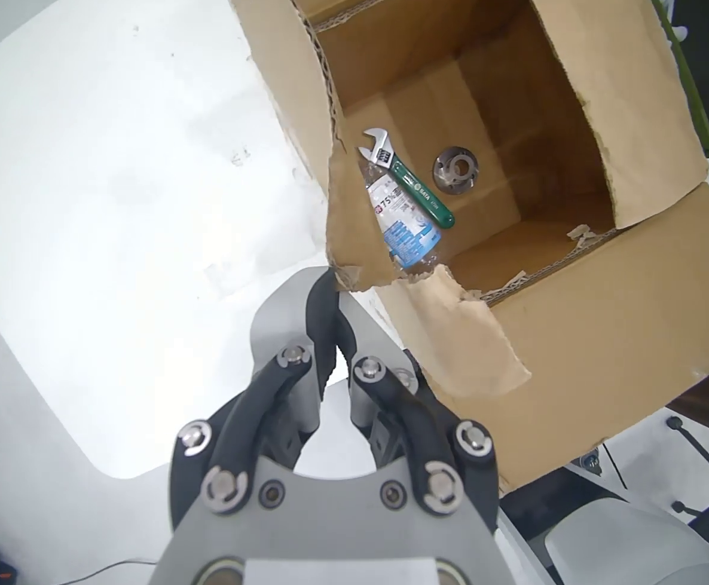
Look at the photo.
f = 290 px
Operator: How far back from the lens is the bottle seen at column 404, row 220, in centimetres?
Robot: 30.0 centimetres
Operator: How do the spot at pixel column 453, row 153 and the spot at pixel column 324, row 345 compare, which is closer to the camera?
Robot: the spot at pixel column 324, row 345
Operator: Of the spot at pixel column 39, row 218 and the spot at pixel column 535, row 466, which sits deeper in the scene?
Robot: the spot at pixel column 39, row 218
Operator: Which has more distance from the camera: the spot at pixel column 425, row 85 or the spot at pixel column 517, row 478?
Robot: the spot at pixel column 425, row 85
